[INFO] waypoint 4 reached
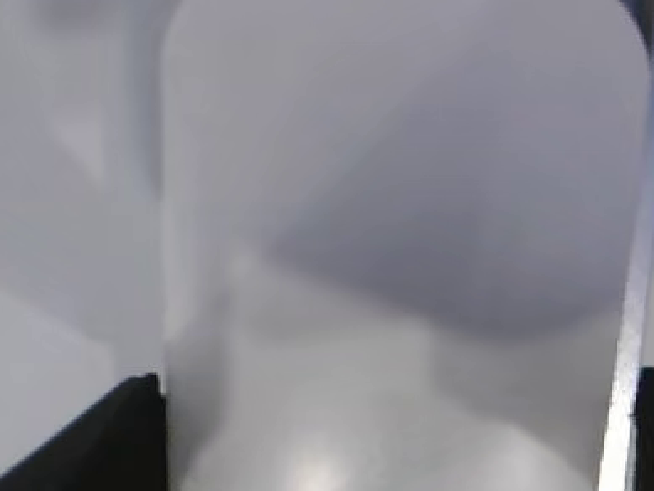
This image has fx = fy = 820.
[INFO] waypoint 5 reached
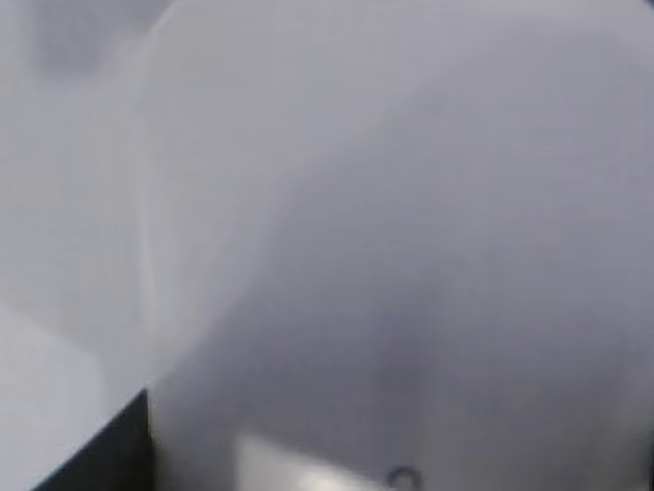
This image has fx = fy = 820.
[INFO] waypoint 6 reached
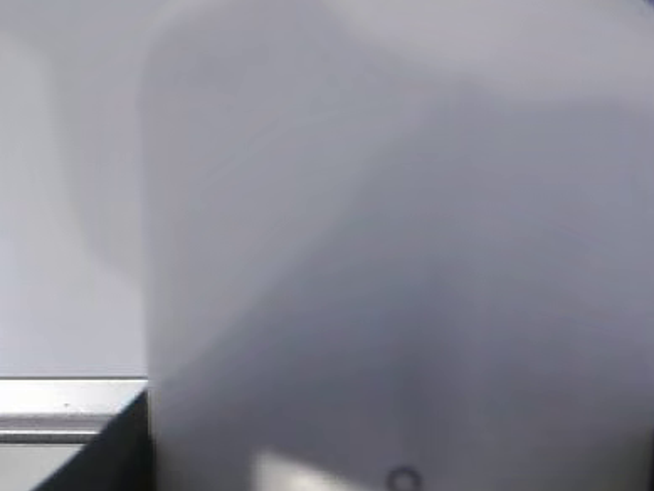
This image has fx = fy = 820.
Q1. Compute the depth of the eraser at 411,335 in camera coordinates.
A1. 9.6 centimetres

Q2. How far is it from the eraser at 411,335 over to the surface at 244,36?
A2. 3.9 centimetres

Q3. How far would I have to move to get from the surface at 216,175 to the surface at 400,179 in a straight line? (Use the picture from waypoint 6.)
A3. 2.1 centimetres

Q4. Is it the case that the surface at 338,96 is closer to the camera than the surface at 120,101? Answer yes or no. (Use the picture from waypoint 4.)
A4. yes

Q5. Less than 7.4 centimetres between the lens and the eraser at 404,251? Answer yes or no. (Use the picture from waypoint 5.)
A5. no

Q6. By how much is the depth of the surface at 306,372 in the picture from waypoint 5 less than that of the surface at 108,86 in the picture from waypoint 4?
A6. 4.3 centimetres

